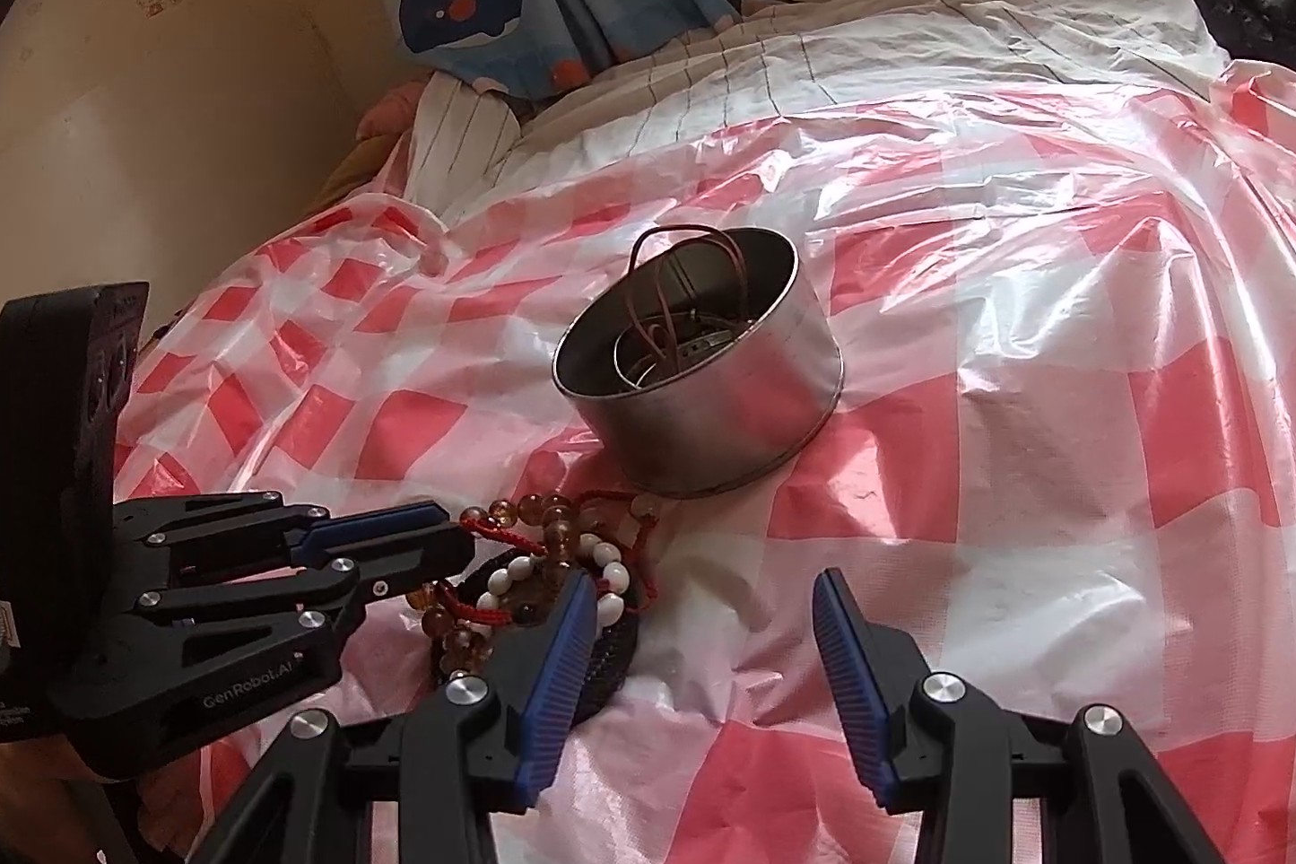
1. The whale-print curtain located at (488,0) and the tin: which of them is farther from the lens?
The whale-print curtain
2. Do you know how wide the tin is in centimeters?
8.7 cm
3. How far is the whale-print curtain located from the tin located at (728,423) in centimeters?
98.5 cm
